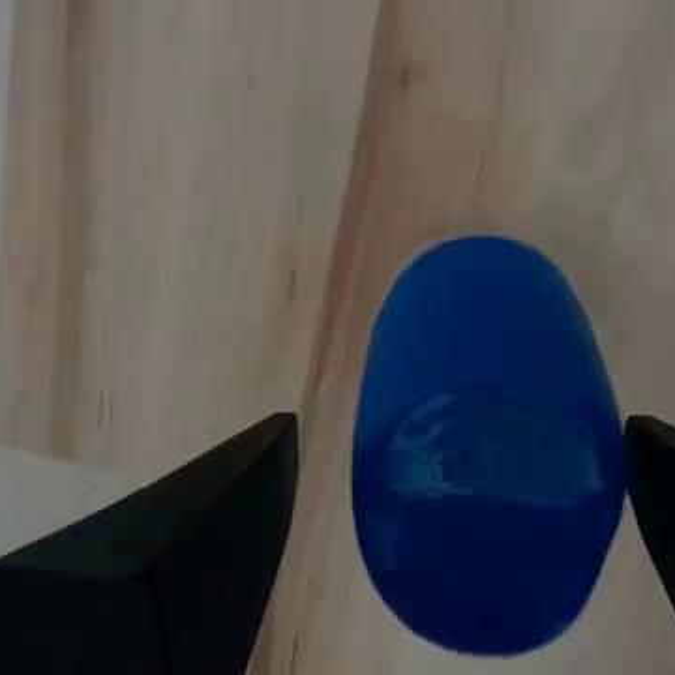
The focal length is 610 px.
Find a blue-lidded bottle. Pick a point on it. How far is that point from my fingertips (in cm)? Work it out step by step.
Where the fingertips would meet: pixel (472, 450), depth ≈ 11.0 cm
Blue-lidded bottle: pixel (490, 450), depth ≈ 8.3 cm
Ahead = object depth - fingertip depth = 8.3 - 11.0 = -2.7 cm
Right of the fingertips ≈ 0.0 cm
Down from the fingertips ≈ -0.4 cm
Total distance = √(ahead² + right² + down²) = √((-2.7)² + 0.0² + (-0.4)²) = 2.7 cm
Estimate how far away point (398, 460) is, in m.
0.084
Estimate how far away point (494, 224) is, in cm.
16.4
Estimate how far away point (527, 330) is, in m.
0.096
